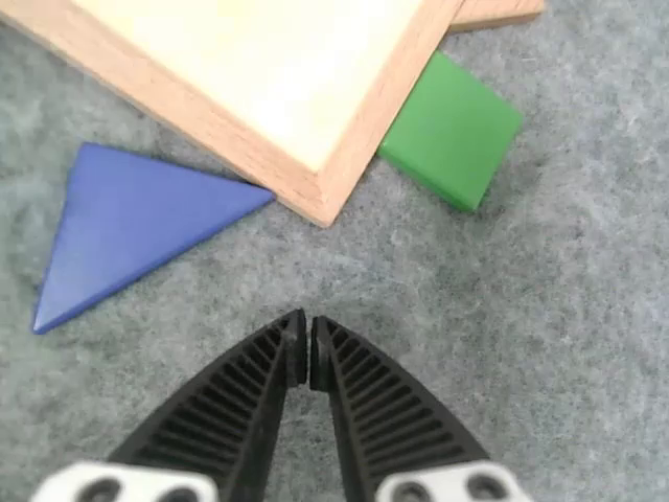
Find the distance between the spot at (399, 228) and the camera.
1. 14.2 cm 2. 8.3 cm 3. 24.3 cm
1
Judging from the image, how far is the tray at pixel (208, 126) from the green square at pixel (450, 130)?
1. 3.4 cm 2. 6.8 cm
2
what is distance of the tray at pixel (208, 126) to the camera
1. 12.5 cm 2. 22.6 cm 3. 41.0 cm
1
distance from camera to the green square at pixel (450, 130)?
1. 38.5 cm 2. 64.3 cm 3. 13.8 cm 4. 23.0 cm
3
